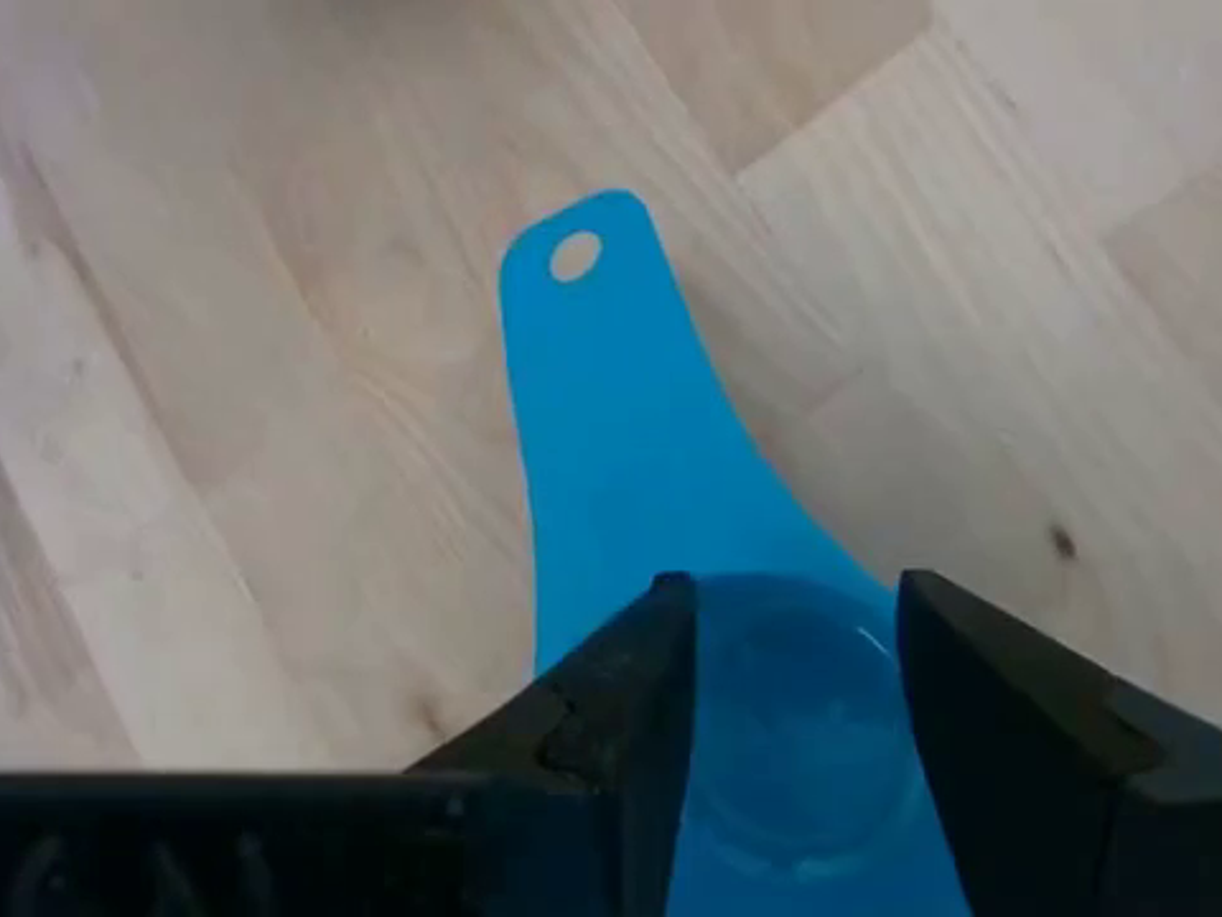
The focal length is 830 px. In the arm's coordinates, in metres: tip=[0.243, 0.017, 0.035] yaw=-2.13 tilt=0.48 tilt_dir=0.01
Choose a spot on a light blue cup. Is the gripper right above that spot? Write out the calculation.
Light blue cup: at (635, 510)
Going straight down, the gripper lands at: (825, 580)
Offset right in the picture ≈ -0.032 m
Offset up in the picture ≈ 0.012 m
Picture right, in the arm's axes = (cos(yaw), sin(yaw)) = (cos(-2.13), sin(-2.13)) = (-0.531, -0.848)
Picture up, in the arm's axes = (-sin(yaw), cos(yaw)) = (0.848, -0.531)
Move = offset right × picture right + offset up × picture up = -0.032 × (-0.531, -0.848) + 0.012 × (0.848, -0.531) = (0.027, 0.021) m
New position = tip + move = (0.243, 0.017) + (0.027, 0.021) = (0.270, 0.038) m
Length of the move = √(0.027² + 0.021²) = 0.034 m
Lined up (within 0.02 m)? 0.034 ≥ 0.02, so no
